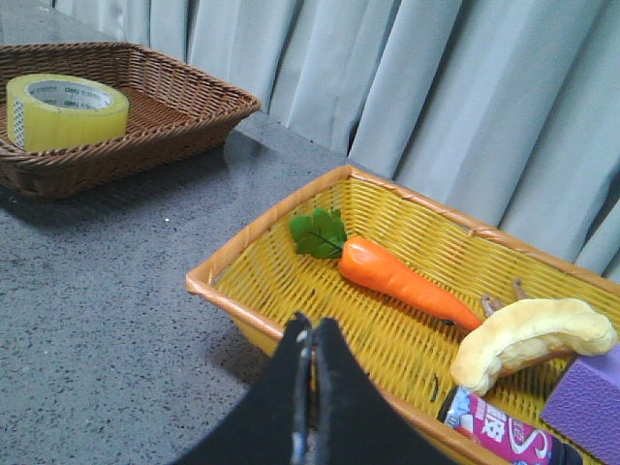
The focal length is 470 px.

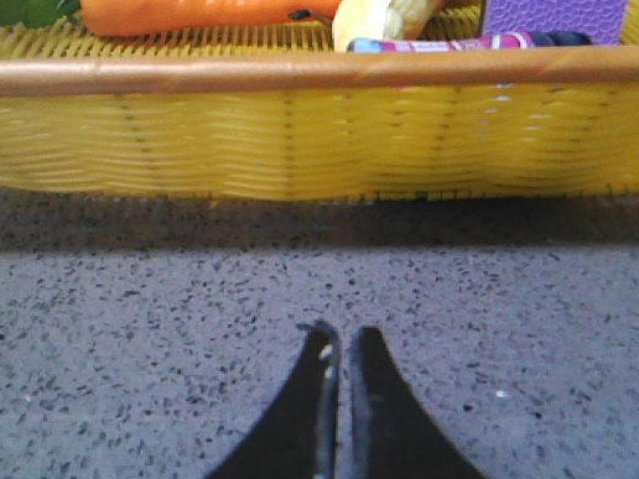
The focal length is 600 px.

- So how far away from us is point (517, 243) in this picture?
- 21.0 cm
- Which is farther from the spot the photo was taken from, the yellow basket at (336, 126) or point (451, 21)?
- point (451, 21)
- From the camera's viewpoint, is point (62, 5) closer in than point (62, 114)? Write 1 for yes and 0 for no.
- 0
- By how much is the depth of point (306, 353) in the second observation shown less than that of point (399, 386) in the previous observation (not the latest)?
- 25.0 cm
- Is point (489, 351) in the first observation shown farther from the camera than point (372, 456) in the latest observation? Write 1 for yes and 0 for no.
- 1
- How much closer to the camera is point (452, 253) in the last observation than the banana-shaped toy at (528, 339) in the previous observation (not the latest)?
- 15.2 cm
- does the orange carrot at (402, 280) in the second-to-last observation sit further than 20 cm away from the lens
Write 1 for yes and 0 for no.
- 1
